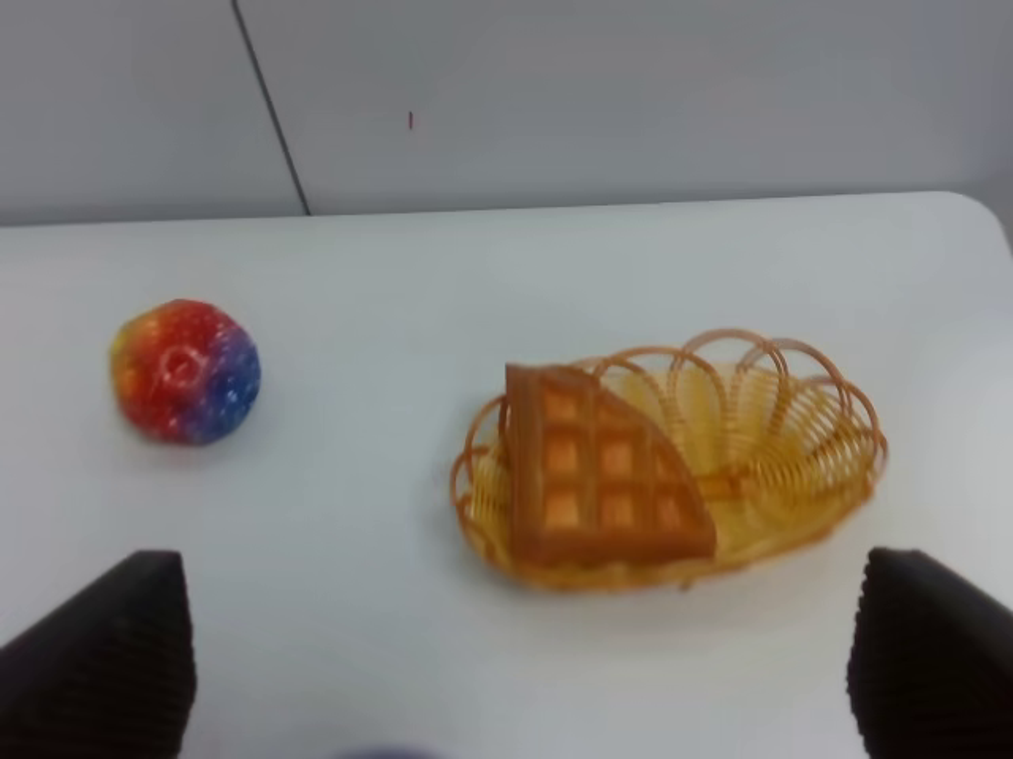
**How wide do my fingers need to spread to hold the waffle @ (595, 470)? Tell me briefly.**
Close to 6.8 centimetres.

**Given the waffle @ (595, 470) and the basket @ (776, 429), return the one closer to the camera. Tell me briefly.**
It's the waffle.

